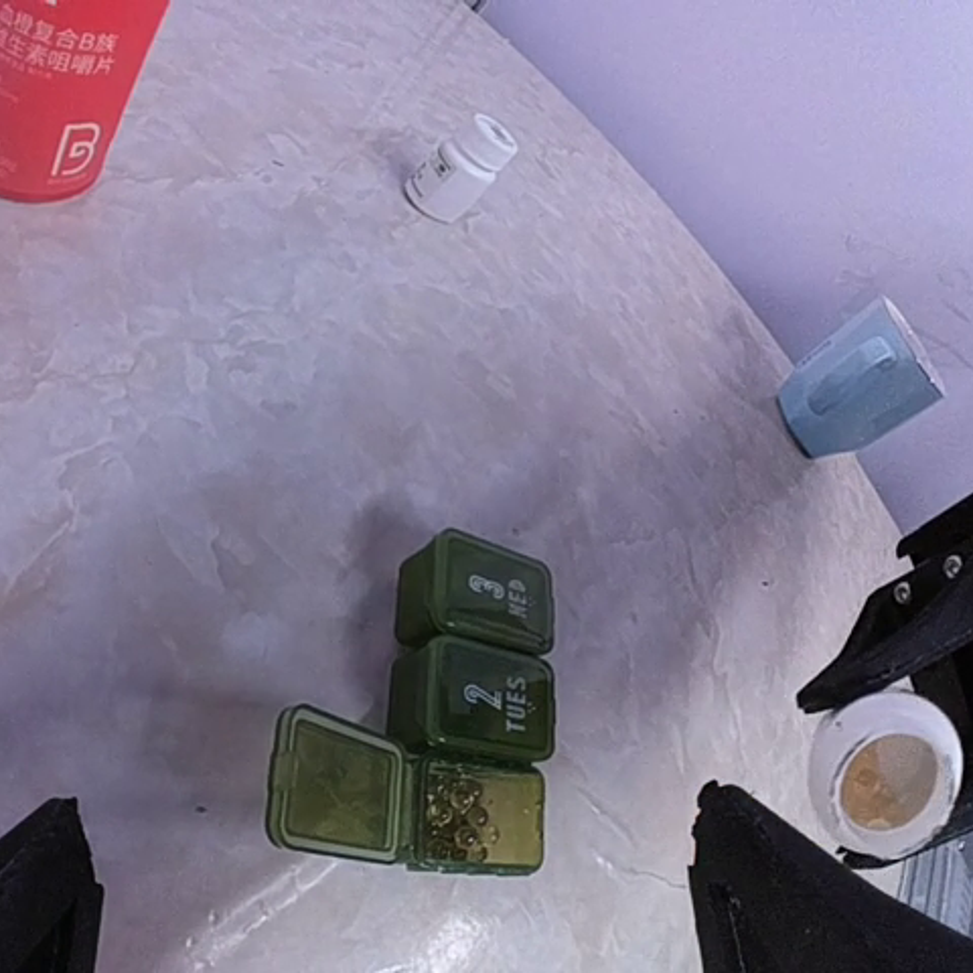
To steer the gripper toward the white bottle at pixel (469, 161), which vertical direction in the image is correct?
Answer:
Up.
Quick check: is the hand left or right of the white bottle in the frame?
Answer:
Left.
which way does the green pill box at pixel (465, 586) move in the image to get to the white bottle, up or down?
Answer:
Up.
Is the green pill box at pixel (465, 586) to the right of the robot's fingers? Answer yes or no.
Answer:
Yes.
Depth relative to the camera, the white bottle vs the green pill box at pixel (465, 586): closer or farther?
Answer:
Farther.
